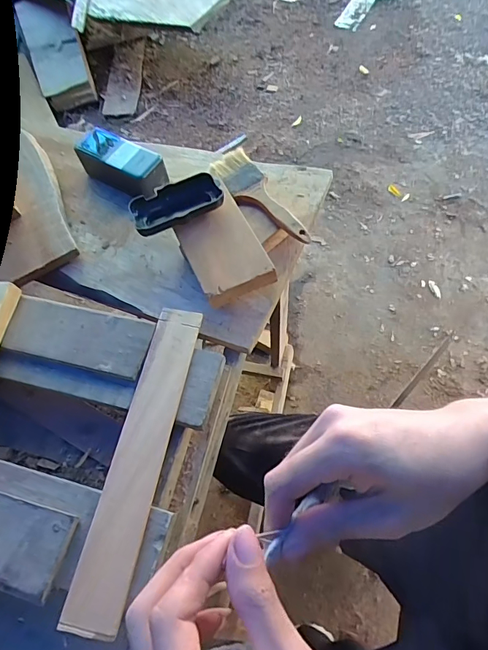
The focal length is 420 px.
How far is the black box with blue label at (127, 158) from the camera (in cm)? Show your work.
Edges: (77, 143), (165, 185)
True size parallel to the image plane: about 14.0 cm
Apparent size = sqrt((165 - 77)^2 + (185 - 143)^2) = 98 px
Depth = focal length * true size / apparent size = 420 * 14.0 / 98 = 60.0 cm
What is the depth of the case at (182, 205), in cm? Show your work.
Edges: (134, 222), (220, 187)
True size parallel to the image plane: about 11.1 cm
Apparent size = sqrt((220 - 134)^2 + (222 - 187)^2) = 93 px
Depth = focal length * true size / apparent size = 420 * 11.1 / 93 = 50.1 cm
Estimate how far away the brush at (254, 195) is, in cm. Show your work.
Edges: (227, 152), (306, 244)
True size parallel to the image plane: about 15.7 cm
Apparent size = sqrt((306 - 227)^2 + (244 - 152)^2) = 121 px
Depth = focal length * true size / apparent size = 420 * 15.7 / 121 = 54.5 cm
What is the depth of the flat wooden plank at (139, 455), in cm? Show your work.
Edges: (185, 312), (83, 638)
True size parallel to the image plane: about 32.3 cm
Apparent size = sqrt((185 - 83)^2 + (638 - 312)^2) = 342 px
Depth = focal length * true size / apparent size = 420 * 32.3 / 342 = 39.7 cm
